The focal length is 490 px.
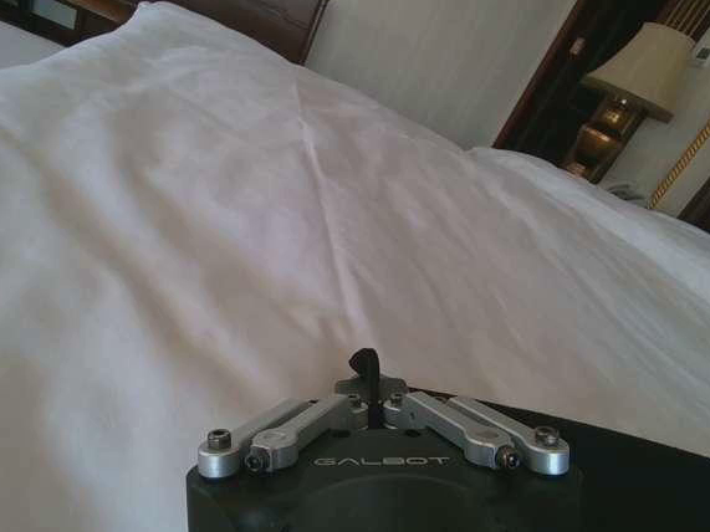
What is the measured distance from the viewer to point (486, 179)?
96.8cm

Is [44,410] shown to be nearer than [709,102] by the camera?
Yes

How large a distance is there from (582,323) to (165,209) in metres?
0.41

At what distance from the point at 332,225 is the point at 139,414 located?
235 millimetres

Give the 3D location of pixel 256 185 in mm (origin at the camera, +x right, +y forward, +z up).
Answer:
(-79, 394, 64)

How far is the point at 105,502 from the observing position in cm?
13.8

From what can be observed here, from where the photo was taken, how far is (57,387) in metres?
0.16

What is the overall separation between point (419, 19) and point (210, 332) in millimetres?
3412

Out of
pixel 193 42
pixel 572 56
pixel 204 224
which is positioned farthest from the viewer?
pixel 572 56

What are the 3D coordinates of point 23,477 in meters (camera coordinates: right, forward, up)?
(-0.095, 0.135, -0.060)

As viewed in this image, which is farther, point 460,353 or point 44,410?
point 460,353

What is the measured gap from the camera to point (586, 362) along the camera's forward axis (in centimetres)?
42.2

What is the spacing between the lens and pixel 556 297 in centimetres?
53.0

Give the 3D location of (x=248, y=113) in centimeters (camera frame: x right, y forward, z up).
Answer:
(-13.0, 59.7, 18.6)

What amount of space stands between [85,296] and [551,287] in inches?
18.99

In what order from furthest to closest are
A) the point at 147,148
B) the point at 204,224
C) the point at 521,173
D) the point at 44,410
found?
the point at 521,173, the point at 147,148, the point at 204,224, the point at 44,410

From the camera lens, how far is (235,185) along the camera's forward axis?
380 mm

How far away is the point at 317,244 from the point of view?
0.34 meters

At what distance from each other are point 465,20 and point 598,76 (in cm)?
129.5

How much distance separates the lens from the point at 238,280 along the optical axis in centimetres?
26.5

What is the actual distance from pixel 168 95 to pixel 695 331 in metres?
0.76

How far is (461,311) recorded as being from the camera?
38.5cm

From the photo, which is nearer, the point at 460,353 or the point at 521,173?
the point at 460,353
